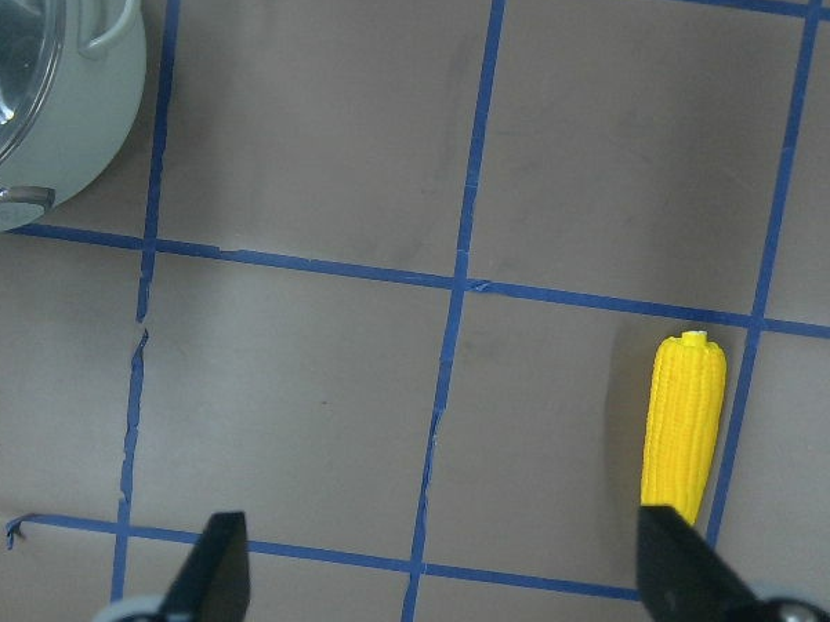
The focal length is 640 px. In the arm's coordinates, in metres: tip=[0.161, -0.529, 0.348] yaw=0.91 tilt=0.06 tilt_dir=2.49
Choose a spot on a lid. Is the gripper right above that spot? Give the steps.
Lid: at (3, 4)
Spot straight below the gripper: (410, 345)
Error right in the image ~ -0.258 m
Error up in the image ~ 0.237 m
Image right, in the arm's axes = (cos(yaw), sin(yaw)) = (cos(0.91), sin(0.91)) = (0.614, 0.790)
Image up, in the arm's axes = (-sin(yaw), cos(yaw)) = (-0.790, 0.614)
Move = error right * image right + error up * image up = -0.258 * (0.614, 0.790) + 0.237 * (-0.790, 0.614) = (-0.346, -0.058) m
New position = tip + move = (0.161, -0.529) + (-0.346, -0.058) = (-0.185, -0.587) m
Length of the move = sqrt((-0.346)**2 + (-0.058)**2) = 0.351 m
Lined up (within 0.02 m)? 0.351 >= 0.02, so no
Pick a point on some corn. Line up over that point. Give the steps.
Corn: at (689, 363)
Spot straight below the gripper: (410, 345)
Error right in the image ~ 0.200 m
Error up in the image ~ -0.012 m
Image right, in the arm's axes = (cos(yaw), sin(yaw)) = (cos(0.91), sin(0.91)) = (0.614, 0.790)
Image up, in the arm's axes = (-sin(yaw), cos(yaw)) = (-0.790, 0.614)
Move = error right * image right + error up * image up = 0.200 * (0.614, 0.790) + (-0.012) * (-0.790, 0.614) = (0.132, 0.151) m
New position = tip + move = (0.161, -0.529) + (0.132, 0.151) = (0.293, -0.378) m
Length of the move = sqrt(0.132**2 + 0.151**2) = 0.201 m
Lined up already (within 0.02 m)? 0.201 >= 0.02, so no
